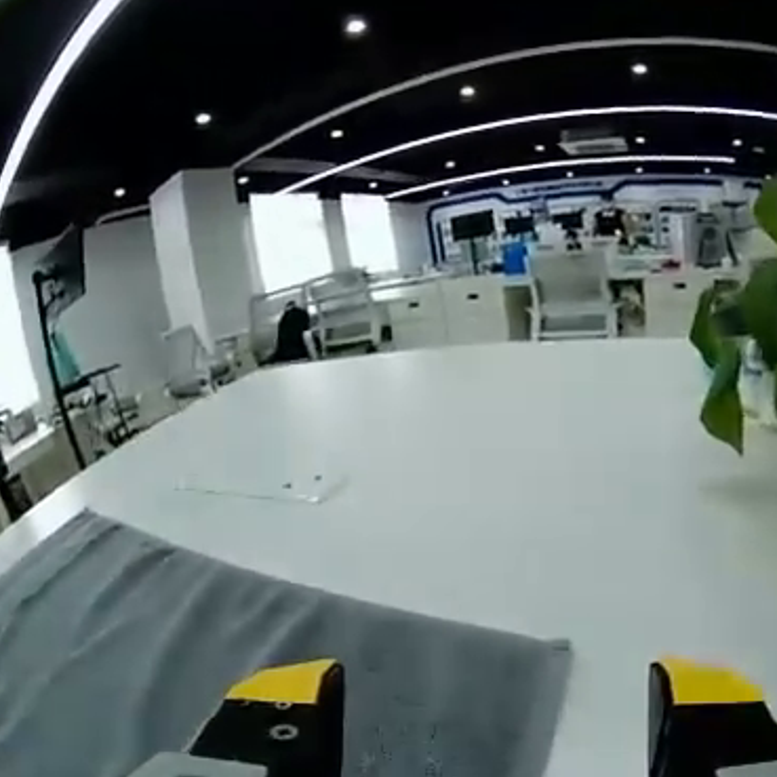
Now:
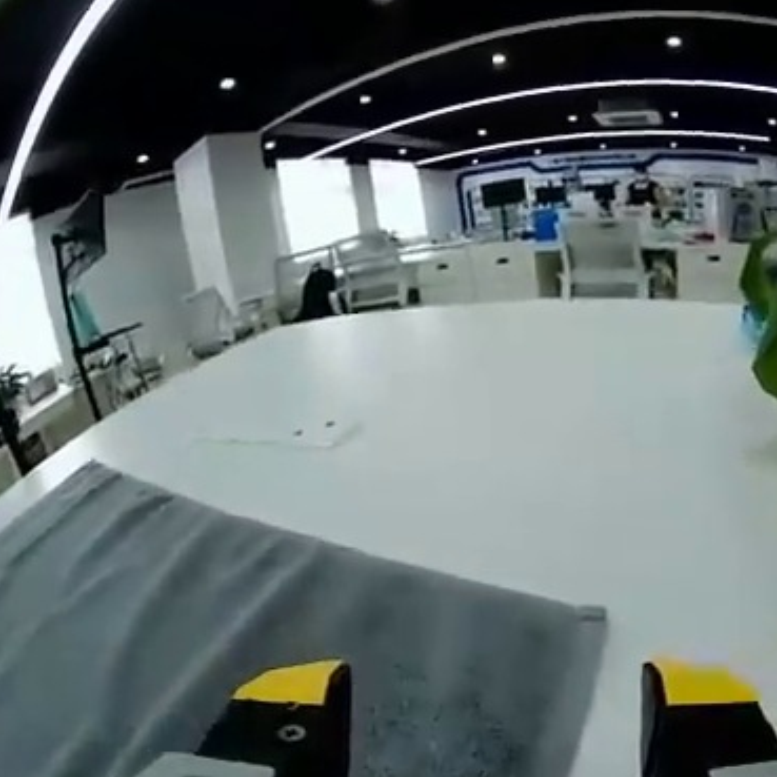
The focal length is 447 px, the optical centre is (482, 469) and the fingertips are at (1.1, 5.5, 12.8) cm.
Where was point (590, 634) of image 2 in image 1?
[557, 667]
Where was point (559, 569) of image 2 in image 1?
[529, 609]
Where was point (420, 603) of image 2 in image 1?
[413, 643]
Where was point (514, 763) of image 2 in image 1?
out of view
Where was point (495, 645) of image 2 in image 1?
[477, 677]
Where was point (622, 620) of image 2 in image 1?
[584, 652]
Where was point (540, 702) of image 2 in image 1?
[515, 727]
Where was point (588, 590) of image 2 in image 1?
[555, 626]
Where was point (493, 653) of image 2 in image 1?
[475, 685]
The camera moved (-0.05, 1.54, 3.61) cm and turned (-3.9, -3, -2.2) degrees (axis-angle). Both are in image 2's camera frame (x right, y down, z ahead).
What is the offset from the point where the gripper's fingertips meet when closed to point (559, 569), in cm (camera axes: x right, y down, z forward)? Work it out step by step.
Same point in image 1: (529, 609)
Lens distortion: small
With the camera's turn undone = (529, 609) rotated by (3.9, 3, 2.2) degrees = (547, 579)
Parallax in x = 547 - 559 = -12 px
Pixels from centre = 547 - 482 = 65 px
Depth = (focal length × move right - pixels from centre × move ahead) / parallax = (447 × (-0.05) - 65 × 3.61) / (-12) = (-22.35 - 234.65) / (-12) = -257 / (-12) = 21.4 cm
Right of the camera ≈ 3.8 cm
Down from the camera ≈ 4.9 cm
Offset = (right, down, depth) - fingertips = (3.8, 4.9, 21.4) - (1.1, 5.5, 12.8) = (2.7, -0.6, 8.6) cm
If I closed now, would that point be between the fingertips? no
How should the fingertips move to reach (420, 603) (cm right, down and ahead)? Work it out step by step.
Same point in image 1: (413, 643)
Lens distortion: too large to triangulate
Depth ≈ 20.9 cm
Right of the camera ≈ -3.0 cm
Down from the camera ≈ 6.5 cm
Offset = (right, down, depth) - fingertips = (-3.0, 6.5, 20.9) - (1.1, 5.5, 12.8) = (-4.1, 1.0, 8.1) cm
If I closed now, would that point be between the fingertips? no
